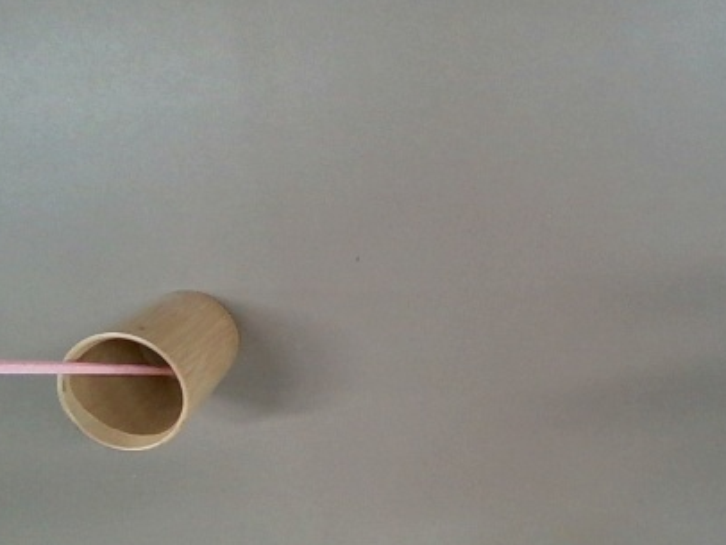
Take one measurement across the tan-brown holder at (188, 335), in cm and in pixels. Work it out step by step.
Physical size ≈ 13.6 cm
Edge pixels: (72, 418), (236, 331)
Size in the image = √((236 − 72)² + (418 − 331)²) = 186 px
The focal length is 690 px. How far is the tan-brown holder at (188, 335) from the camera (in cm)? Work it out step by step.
Distance = focal length × physical size ÷ size in the image = 690 × 13.6 ÷ 186 = 50.5 cm
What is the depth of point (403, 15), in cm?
48.8
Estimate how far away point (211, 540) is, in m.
0.603
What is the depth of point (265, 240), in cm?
53.1
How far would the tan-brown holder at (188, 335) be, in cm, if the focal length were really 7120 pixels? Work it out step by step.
Distance = focal length × physical size ÷ size in the image = 7120 × 13.6 ÷ 186 = 520.6 cm
